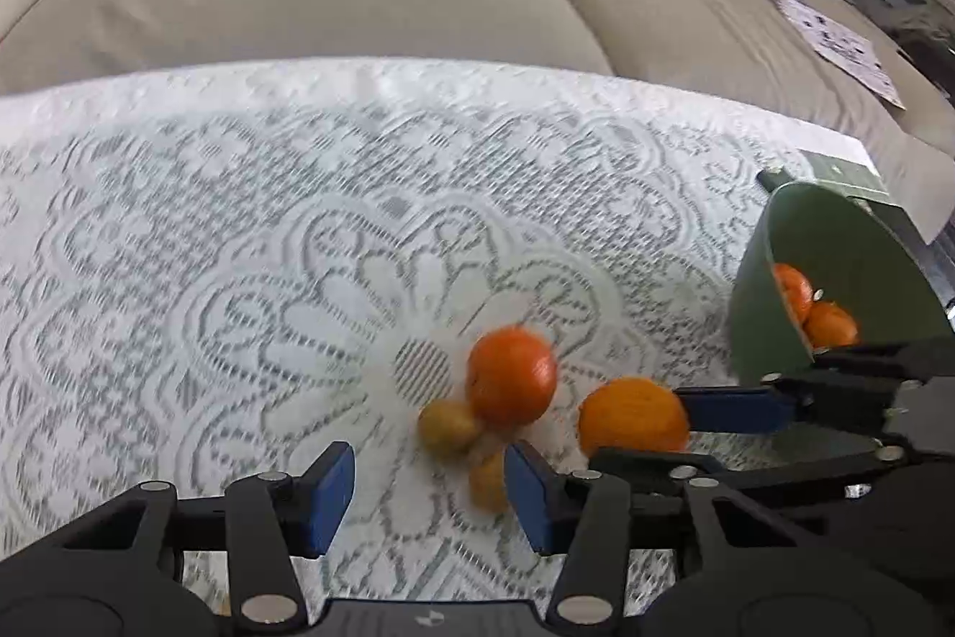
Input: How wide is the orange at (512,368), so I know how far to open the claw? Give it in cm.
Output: Maybe 3.9 centimeters.
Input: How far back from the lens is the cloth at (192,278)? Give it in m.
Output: 0.267 meters.
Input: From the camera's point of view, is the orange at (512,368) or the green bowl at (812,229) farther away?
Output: I think the green bowl.
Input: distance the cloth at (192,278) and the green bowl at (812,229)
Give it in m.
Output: About 0.388 meters, straight-line.
